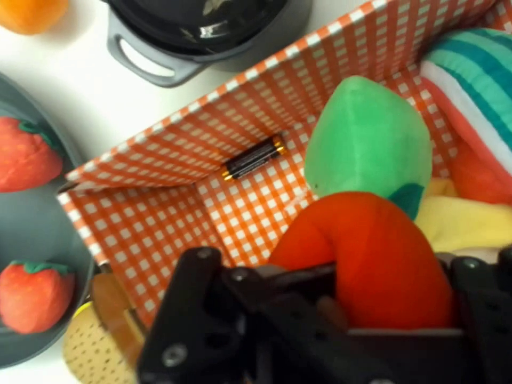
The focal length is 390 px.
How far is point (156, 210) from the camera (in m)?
0.254
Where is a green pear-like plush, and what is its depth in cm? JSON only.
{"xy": [370, 135], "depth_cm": 17.6}
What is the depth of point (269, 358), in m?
0.097
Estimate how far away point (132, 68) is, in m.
0.212
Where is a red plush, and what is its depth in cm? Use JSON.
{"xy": [367, 250], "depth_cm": 12.2}
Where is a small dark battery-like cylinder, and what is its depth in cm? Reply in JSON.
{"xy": [253, 158], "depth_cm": 27.1}
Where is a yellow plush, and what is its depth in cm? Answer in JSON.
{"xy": [473, 223], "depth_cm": 21.3}
